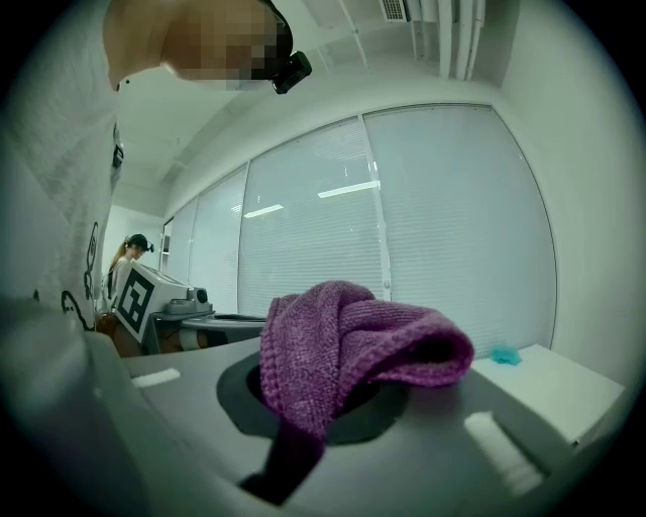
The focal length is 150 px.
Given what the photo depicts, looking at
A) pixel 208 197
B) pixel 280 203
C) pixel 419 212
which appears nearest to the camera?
pixel 419 212

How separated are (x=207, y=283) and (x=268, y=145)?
149.3 centimetres

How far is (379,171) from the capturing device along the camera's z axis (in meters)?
0.81

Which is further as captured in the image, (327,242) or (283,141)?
(283,141)

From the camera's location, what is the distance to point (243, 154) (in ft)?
4.44

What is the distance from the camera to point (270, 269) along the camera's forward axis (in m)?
1.03

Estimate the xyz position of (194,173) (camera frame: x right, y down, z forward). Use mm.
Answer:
(-2112, -1341, 1910)

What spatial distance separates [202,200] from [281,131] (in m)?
1.35

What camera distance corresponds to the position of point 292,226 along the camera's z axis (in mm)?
1002

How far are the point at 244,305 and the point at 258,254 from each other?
0.43 m

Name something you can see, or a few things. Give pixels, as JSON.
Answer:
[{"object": "purple knitted cloth", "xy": [343, 348]}]

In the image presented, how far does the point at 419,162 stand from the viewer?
71.9cm

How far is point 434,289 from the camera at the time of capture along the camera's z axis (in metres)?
0.64

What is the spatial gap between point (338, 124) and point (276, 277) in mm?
1242

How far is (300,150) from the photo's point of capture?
1071 millimetres

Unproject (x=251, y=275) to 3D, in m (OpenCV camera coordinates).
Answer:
(-0.533, 0.164, 1.100)

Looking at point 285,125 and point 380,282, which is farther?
point 285,125

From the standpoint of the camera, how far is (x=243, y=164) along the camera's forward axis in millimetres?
1329
